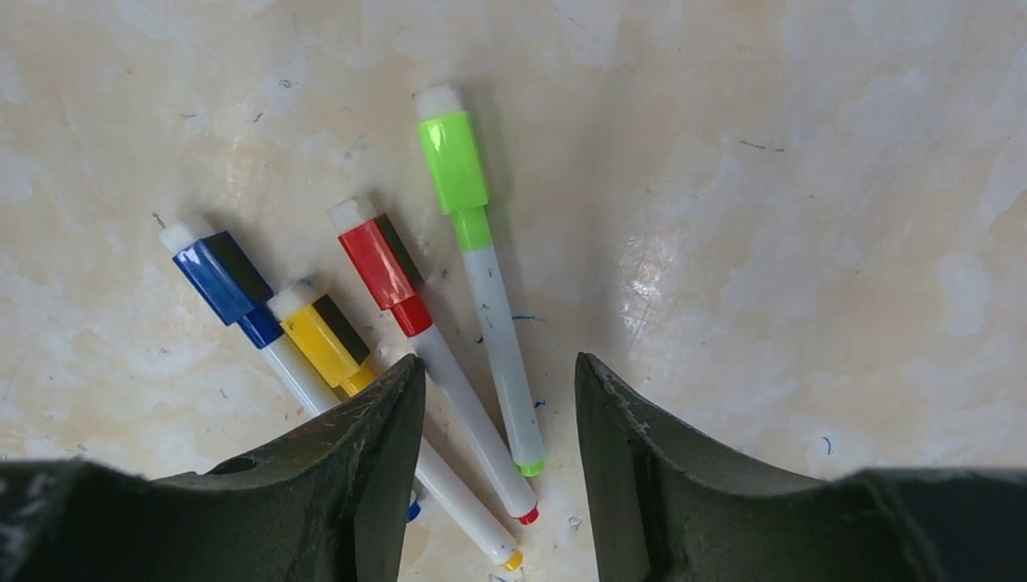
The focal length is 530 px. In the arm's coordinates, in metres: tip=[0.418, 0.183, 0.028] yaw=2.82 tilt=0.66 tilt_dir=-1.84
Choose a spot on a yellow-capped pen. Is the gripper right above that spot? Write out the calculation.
Yellow-capped pen: at (315, 324)
Where the gripper would land: (501, 359)
Error right in the image ≈ -0.051 m
Error up in the image ≈ 0.013 m
Image right, in the arm's axes = (cos(yaw), sin(yaw)) = (cos(2.82), sin(2.82)) = (-0.949, 0.316)
Image up, in the arm's axes = (-sin(yaw), cos(yaw)) = (-0.316, -0.949)
Move = error right × image right + error up × image up = -0.051 × (-0.949, 0.316) + 0.013 × (-0.316, -0.949) = (0.044, -0.028) m
New position = tip + move = (0.418, 0.183) + (0.044, -0.028) = (0.462, 0.155) m
Length of the move = √(0.044² + (-0.028)²) = 0.052 m
Lined up (within 0.02 m)? 0.052 ≥ 0.02, so no
